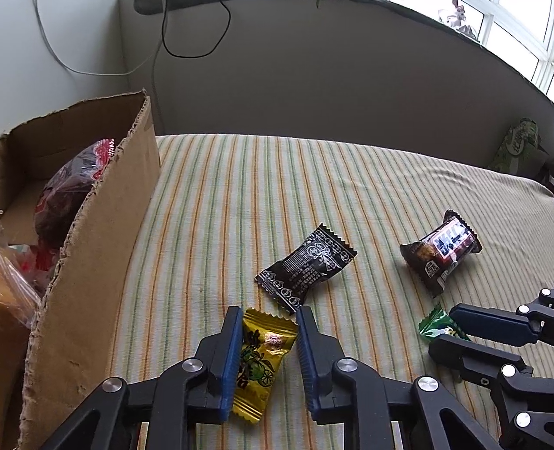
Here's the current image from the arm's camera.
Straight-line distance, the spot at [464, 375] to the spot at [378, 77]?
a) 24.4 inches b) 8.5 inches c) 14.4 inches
a

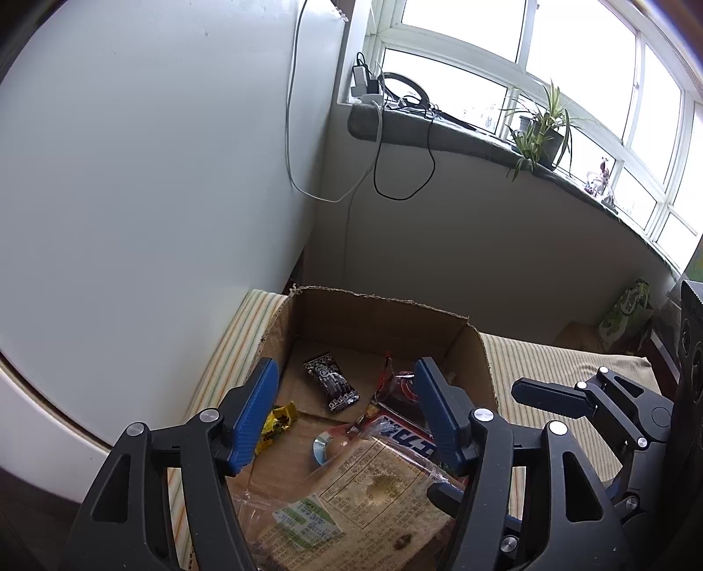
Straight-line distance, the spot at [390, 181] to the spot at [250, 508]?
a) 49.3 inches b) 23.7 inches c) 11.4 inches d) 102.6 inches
b

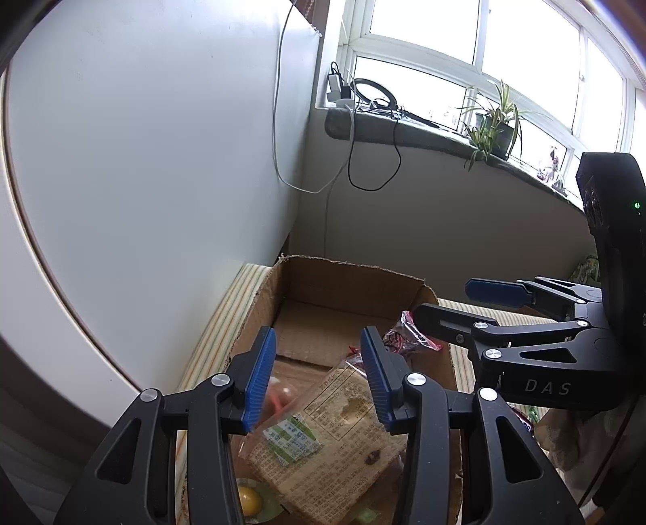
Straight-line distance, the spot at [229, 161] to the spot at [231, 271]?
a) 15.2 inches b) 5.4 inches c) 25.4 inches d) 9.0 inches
b

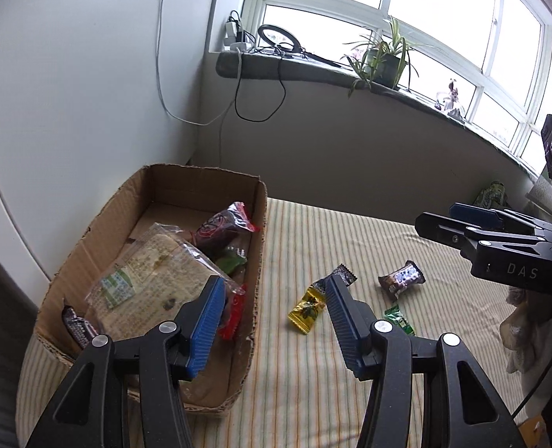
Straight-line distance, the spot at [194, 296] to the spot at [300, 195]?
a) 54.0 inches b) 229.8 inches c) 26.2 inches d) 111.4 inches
c

